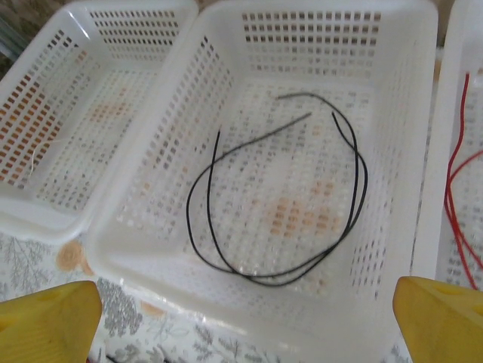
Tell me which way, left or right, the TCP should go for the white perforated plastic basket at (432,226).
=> right
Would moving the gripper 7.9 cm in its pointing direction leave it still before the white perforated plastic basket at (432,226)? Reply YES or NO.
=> YES
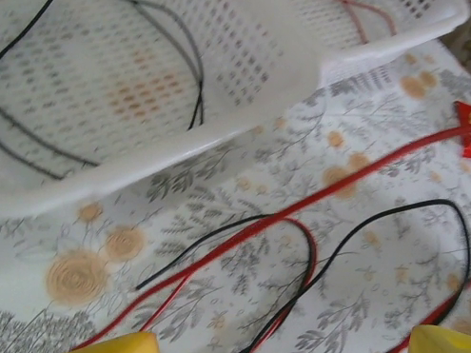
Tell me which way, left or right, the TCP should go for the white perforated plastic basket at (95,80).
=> left
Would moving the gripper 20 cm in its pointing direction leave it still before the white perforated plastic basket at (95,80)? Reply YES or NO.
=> YES
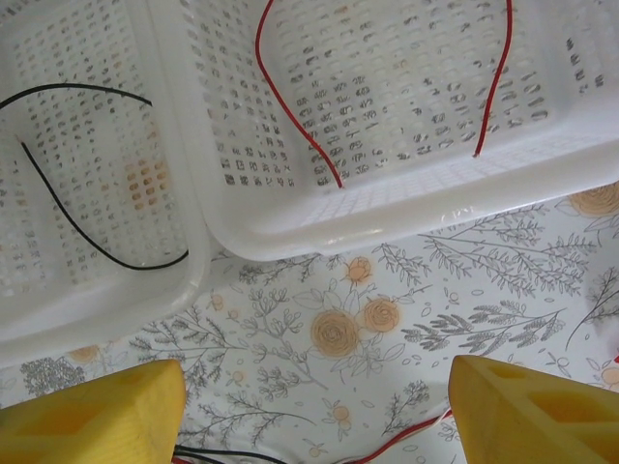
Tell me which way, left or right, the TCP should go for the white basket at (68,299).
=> left
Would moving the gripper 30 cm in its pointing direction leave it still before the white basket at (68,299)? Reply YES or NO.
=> NO
